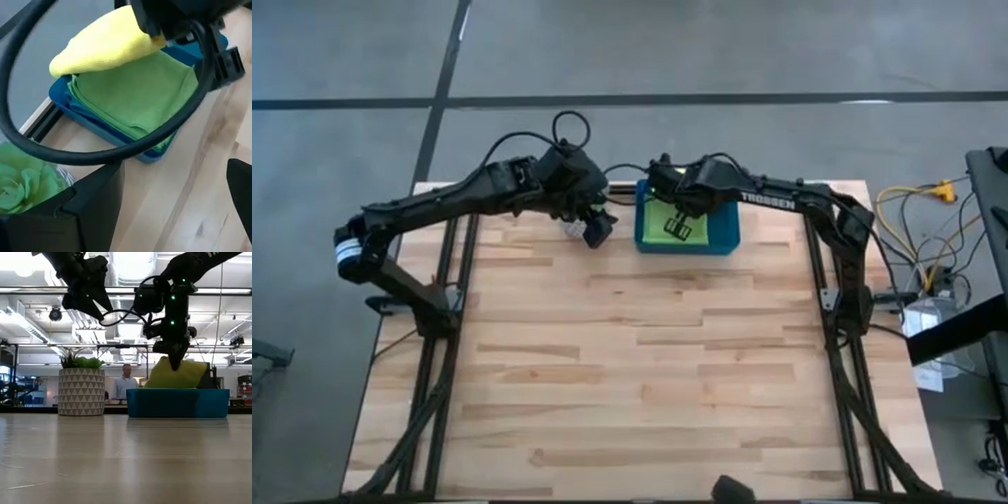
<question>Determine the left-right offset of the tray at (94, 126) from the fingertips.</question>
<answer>About 100 millimeters left.</answer>
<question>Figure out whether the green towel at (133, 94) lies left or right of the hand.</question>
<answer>Left!</answer>
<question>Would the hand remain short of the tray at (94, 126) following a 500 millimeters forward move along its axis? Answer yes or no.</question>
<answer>No</answer>
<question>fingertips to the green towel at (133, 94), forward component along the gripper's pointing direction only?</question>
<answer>The green towel at (133, 94) is 248 millimeters ahead.</answer>
